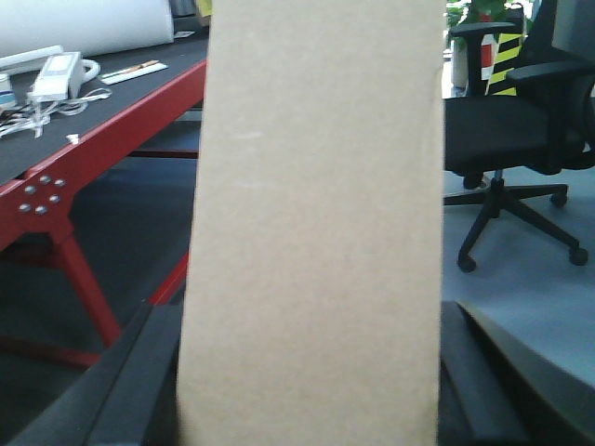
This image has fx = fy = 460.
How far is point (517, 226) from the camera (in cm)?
180.5
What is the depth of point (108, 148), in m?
1.152
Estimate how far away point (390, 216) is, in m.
0.084
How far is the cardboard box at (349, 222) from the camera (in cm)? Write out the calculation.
Actual span ≈ 4.6 cm
Opposite edges: (194, 221), (442, 224)
Apparent span = √((442 - 194)² + (224 - 221)²) = 248 px
Distance = focal length × actual span / apparent span = 460 × 4.6 / 248 = 8.5 cm
